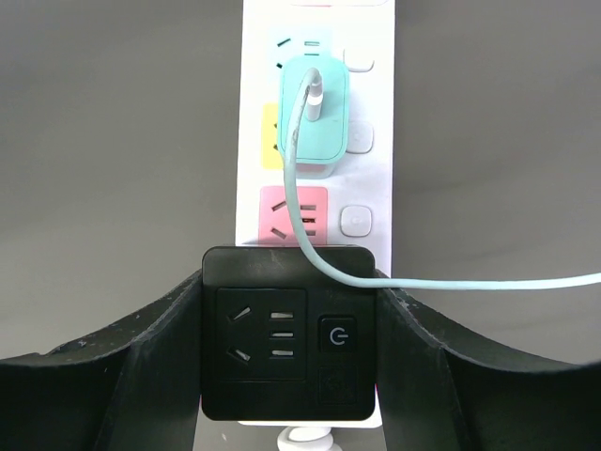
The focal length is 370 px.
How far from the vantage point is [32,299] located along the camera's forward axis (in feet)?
0.687

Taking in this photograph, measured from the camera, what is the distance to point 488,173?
0.695 ft

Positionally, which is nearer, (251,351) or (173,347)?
(173,347)

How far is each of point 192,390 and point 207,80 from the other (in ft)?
0.557

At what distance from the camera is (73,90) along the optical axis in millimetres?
212

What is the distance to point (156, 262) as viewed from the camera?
210 mm

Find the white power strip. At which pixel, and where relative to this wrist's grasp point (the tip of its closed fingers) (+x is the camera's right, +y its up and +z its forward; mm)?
(376, 169), offset (41, 49, 33)

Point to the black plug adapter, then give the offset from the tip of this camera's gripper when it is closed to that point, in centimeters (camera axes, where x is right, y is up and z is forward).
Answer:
(271, 338), offset (-0.6, -1.7, -2.4)

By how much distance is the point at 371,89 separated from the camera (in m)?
0.183

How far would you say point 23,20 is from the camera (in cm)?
21.4

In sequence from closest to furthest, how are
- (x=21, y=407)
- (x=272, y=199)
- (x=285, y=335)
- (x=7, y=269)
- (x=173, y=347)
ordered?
(x=21, y=407), (x=173, y=347), (x=285, y=335), (x=272, y=199), (x=7, y=269)

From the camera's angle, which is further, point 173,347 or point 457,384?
point 173,347

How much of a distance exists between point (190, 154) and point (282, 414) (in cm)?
14.8

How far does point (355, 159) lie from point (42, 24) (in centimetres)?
20.0

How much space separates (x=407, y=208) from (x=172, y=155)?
0.138 m

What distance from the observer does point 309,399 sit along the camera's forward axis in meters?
0.125

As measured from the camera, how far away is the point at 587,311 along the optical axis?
8.28 inches

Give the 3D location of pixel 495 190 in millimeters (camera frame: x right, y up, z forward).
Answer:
(113, 22, 212)

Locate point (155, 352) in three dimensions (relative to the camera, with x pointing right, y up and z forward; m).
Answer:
(-0.033, -0.028, 0.084)
